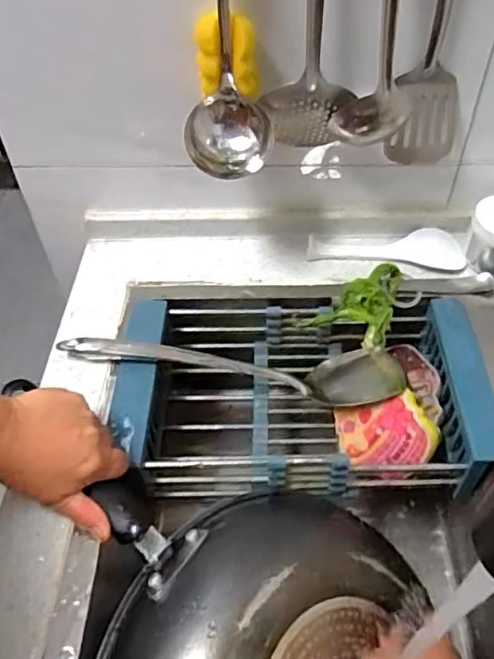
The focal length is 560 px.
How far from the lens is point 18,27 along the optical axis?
614mm

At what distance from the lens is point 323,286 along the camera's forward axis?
661 mm

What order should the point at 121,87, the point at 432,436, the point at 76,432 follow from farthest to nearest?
the point at 121,87, the point at 432,436, the point at 76,432

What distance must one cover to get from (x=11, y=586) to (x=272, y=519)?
209mm

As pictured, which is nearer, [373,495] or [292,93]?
[292,93]

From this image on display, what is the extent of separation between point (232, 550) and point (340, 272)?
33.1cm

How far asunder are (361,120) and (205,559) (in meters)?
0.415

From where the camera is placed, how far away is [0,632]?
0.466 m

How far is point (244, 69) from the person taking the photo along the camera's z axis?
0.497 metres

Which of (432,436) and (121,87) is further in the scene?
(121,87)

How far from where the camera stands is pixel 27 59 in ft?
2.211

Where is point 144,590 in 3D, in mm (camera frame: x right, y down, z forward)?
(-77, 195, 476)

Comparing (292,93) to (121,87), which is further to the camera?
(121,87)

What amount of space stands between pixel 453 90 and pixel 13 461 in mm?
525

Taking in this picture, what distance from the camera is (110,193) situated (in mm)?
682

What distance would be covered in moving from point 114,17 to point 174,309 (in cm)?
34.4

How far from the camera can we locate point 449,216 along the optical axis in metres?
0.688

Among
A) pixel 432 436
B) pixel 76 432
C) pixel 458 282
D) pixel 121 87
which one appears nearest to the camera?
pixel 76 432

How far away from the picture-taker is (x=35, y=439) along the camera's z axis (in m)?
0.467

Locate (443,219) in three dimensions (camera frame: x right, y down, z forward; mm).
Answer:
(255, -144, 688)

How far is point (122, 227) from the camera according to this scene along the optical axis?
70.1cm

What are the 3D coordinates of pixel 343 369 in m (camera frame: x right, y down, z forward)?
(0.111, 0.042, 0.644)

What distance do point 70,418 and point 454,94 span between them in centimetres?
48.0
